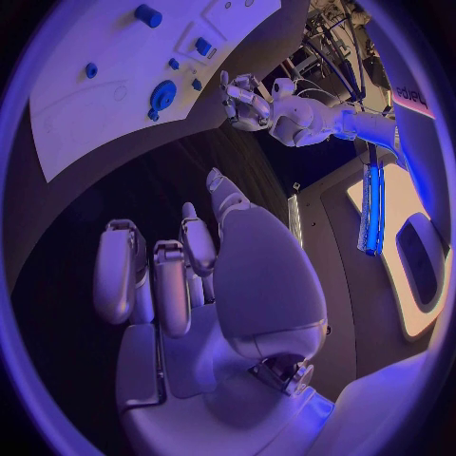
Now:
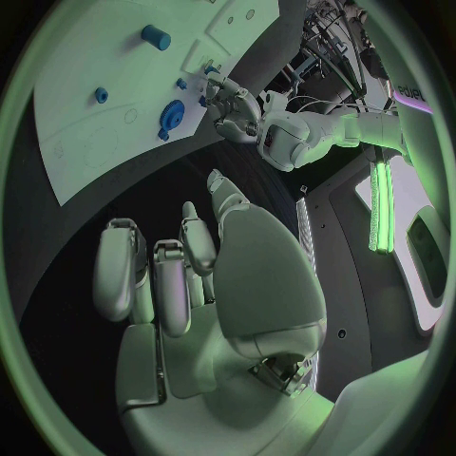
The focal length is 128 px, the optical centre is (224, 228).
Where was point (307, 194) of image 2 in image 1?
[299, 191]
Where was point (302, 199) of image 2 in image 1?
[294, 195]
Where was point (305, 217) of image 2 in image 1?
[296, 214]
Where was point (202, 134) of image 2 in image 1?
[195, 118]
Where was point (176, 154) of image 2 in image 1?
[166, 137]
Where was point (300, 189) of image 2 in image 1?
[293, 186]
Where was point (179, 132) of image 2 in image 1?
[169, 114]
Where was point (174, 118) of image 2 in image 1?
[164, 98]
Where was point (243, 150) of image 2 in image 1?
[236, 139]
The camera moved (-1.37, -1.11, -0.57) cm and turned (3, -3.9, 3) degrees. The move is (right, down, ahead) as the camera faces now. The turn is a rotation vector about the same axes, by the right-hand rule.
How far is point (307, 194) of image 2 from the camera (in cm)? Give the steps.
Same point in image 1: (299, 191)
Lens distortion: too large to triangulate
Estimated depth ≈ 237.4 cm
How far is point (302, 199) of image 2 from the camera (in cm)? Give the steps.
Same point in image 1: (294, 195)
Lens distortion: too large to triangulate
Estimated depth ≈ 243.6 cm
